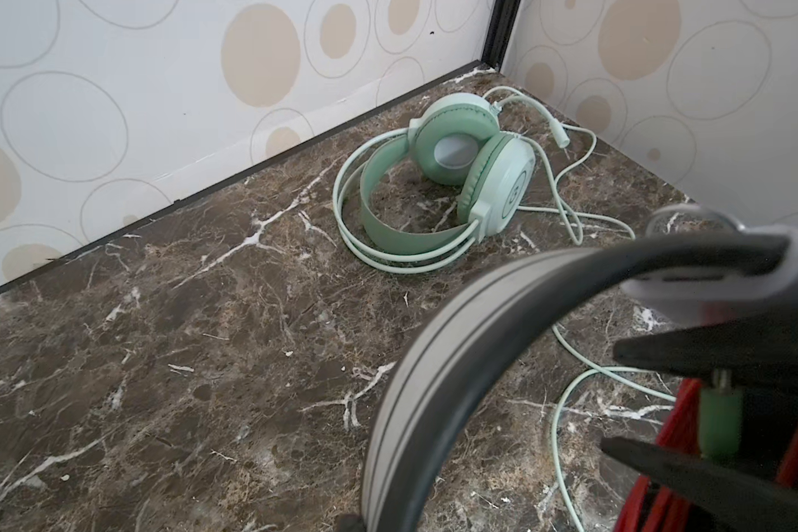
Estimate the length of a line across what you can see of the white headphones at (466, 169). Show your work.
Real size ≈ 15.7 cm
Endpoints: (453, 94), (479, 241)
Apparent size = √((479 − 453)² + (241 − 94)²) = 149 px
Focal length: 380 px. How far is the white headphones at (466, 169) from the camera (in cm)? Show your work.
Depth = focal length × real size / apparent size = 380 × 15.7 / 149 = 40.0 cm
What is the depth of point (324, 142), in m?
0.531
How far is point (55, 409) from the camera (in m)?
0.343
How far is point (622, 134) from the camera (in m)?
0.593
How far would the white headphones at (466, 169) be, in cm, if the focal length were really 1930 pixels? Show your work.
Depth = focal length × real size / apparent size = 1930 × 15.7 / 149 = 203.4 cm
